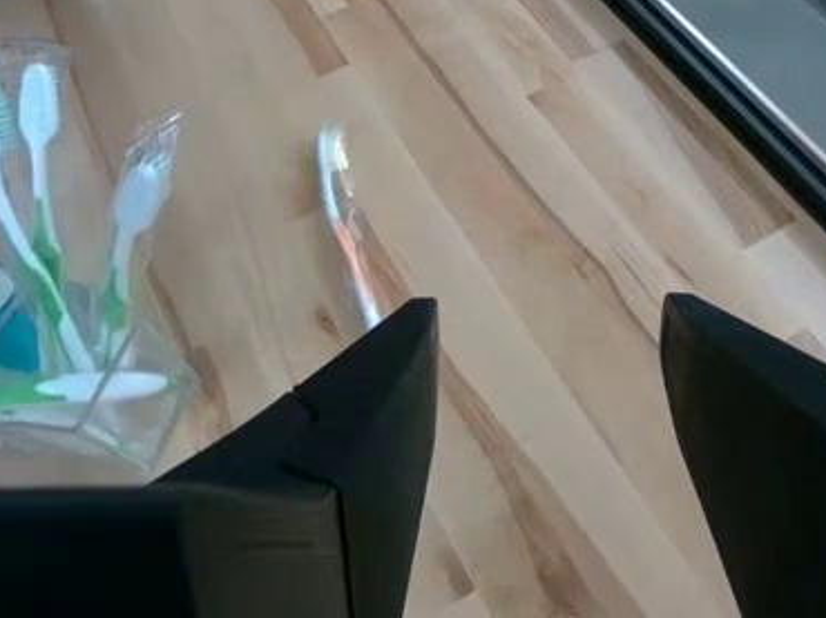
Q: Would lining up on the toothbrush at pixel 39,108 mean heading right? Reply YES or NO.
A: NO
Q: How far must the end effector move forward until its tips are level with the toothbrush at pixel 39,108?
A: In the pointing direction, the distance still to close between the jaws and the toothbrush at pixel 39,108 is 18.3cm.
